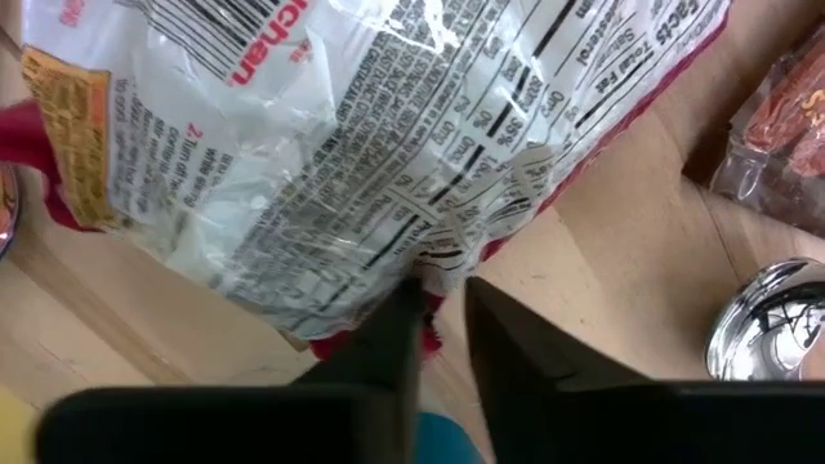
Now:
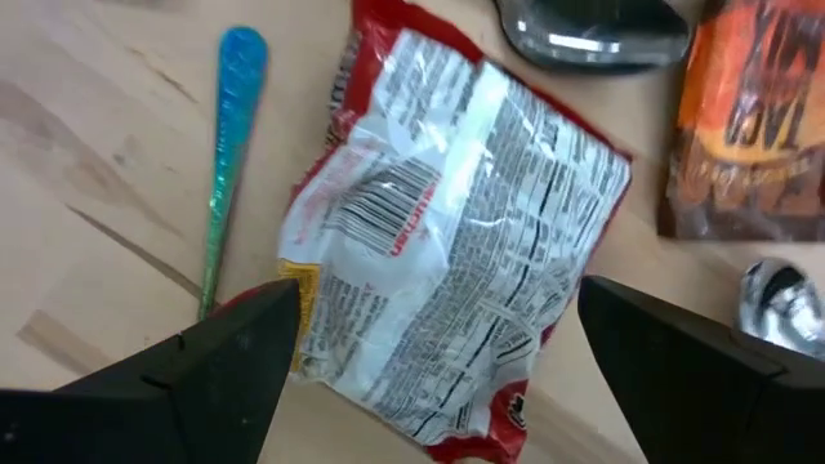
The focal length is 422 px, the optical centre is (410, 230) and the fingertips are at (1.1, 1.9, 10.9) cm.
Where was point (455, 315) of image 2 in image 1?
[345, 202]
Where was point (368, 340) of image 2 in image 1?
[203, 214]
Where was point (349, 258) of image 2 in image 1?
[157, 72]
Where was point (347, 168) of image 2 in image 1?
out of view
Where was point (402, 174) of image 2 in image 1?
out of view
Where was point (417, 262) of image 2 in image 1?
[280, 103]
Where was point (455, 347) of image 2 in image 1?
[344, 244]
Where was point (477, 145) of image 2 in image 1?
out of view
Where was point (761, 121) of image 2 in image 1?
out of view
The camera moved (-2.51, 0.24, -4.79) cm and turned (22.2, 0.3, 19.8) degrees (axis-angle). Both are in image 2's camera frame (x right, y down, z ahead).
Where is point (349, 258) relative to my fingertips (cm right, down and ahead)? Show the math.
In image 1: (157, 72)
Lens distortion: small
Corrected for the turn = (157, 72) rotated by (-22.2, -0.3, -19.8) degrees = (151, 330)
Disparity in x = 151 - 349 = -198 px
Pixels from centre = 151 - 410 = -259 px
Depth = (focal length · move right - pixels from centre · move ahead) / disparity = (422 · (-2.51) - (-259) · (-4.79)) / (-198) = (-1059.22 - 1240.61) / (-198) = -2299.83 / (-198) = 11.6 cm
Right of the camera = (x - centre x) · depth / focal length = (349 - 410) · 11.6 / 422 = -1.7 cm
Down from the camera = (y - centre y) · depth / focal length = (258 - 230) · 11.6 / 422 = 0.8 cm
Offset = (right, down, depth) - fingertips = (-1.7, 0.8, 11.6) - (1.1, 1.9, 10.9) = (-2.8, -1.1, 0.7) cm
Would closing now pinch that exact spot? maybe
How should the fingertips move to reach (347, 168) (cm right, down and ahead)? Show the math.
In image 1: out of view, so can't triangulate
Depth by eye ≈ 11.4 cm
Right of the camera = (x - centre x) · depth / focal length = (347 - 410) · 11.4 / 422 = -1.7 cm
Down from the camera = (y - centre y) · depth / focal length = (168 - 230) · 11.4 / 422 = -1.7 cm
Offset = (right, down, depth) - fingertips = (-1.7, -1.7, 11.4) - (1.1, 1.9, 10.9) = (-2.8, -3.6, 0.5) cm
Would closing now pinch that exact spot? no
